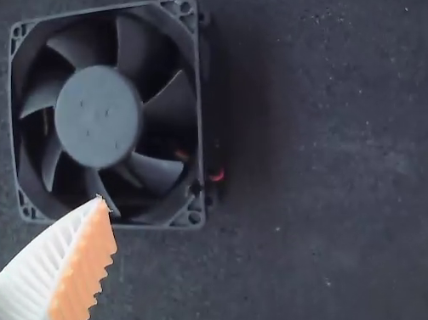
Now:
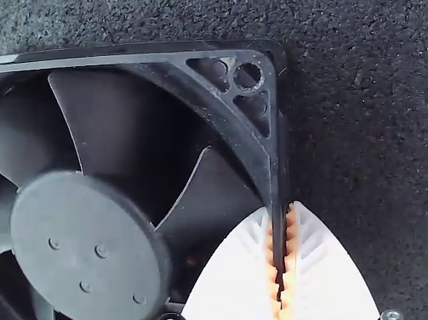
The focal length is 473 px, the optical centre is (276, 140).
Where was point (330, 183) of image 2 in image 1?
[237, 82]
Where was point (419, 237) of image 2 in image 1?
[292, 114]
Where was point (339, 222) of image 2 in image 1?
[244, 106]
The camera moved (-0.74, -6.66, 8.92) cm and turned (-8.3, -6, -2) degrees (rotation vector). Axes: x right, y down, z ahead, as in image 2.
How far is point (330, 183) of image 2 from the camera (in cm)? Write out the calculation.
Match in image 1: (237, 82)
Lens distortion: small
Without the rotation = (237, 82) rotated by (8.3, 6, 2) degrees = (290, 10)
Parallax in y = 10 - 183 = -173 px
Pixels from centre = 10 - 140 = -130 px
Depth = (focal length * move down - pixels from centre * move ahead) / parallax = (473 * (-6.66) - (-130) * 8.92) / (-173) = (-3150.18 - (-1159.6)) / (-173) = -1990.58 / (-173) = 11.5 cm
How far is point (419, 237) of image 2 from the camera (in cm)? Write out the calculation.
Match in image 1: (292, 114)
Lens distortion: too large to triangulate
Depth by eye ~ 11.5 cm
